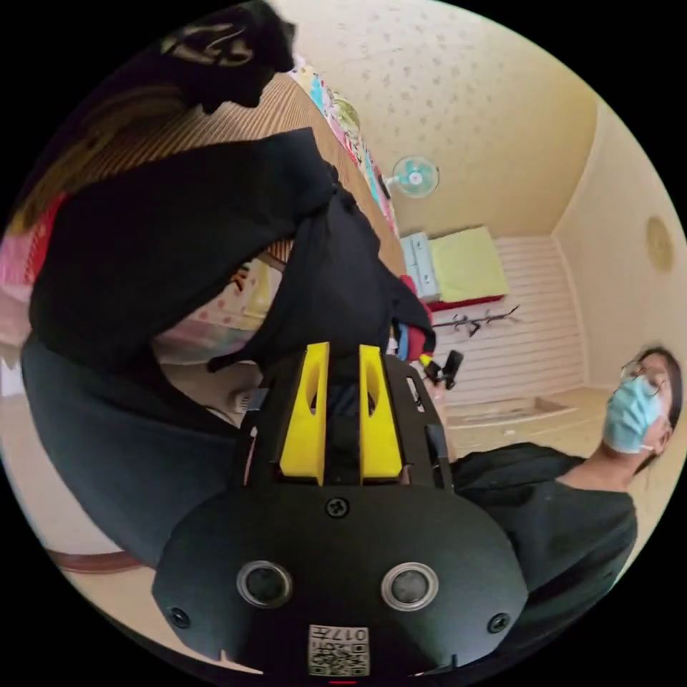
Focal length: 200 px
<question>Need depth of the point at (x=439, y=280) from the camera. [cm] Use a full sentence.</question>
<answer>The distance between the lens and the point at (x=439, y=280) is 241.6 centimetres.</answer>
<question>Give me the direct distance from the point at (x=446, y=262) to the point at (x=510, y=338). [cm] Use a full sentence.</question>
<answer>Going straight from the point at (x=446, y=262) to the point at (x=510, y=338) covers 137.4 centimetres.</answer>
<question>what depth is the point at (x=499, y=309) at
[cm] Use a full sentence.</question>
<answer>Looking through the camera, the point at (x=499, y=309) is about 231.7 centimetres away.</answer>
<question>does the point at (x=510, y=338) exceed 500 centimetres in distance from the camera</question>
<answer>Nope.</answer>
